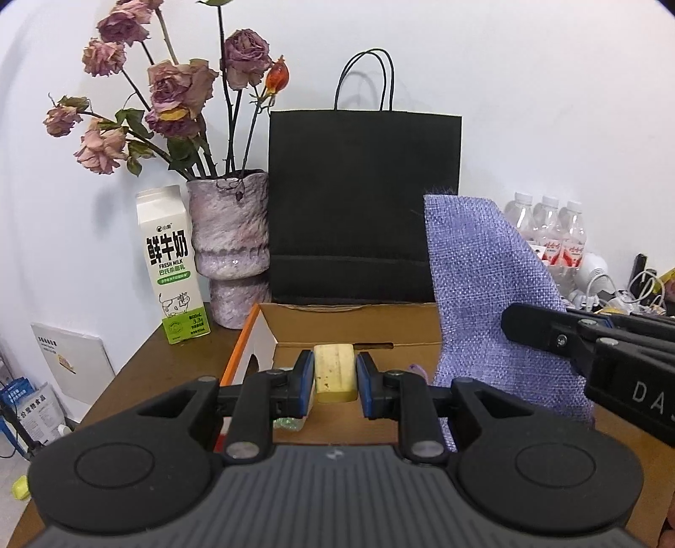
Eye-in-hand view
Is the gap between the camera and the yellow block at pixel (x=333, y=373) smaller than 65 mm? No
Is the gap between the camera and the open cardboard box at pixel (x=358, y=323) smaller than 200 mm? No
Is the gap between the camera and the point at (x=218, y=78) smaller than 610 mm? Yes
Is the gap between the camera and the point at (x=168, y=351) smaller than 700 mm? Yes
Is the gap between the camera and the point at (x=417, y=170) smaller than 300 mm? No
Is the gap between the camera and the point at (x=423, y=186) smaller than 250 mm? No
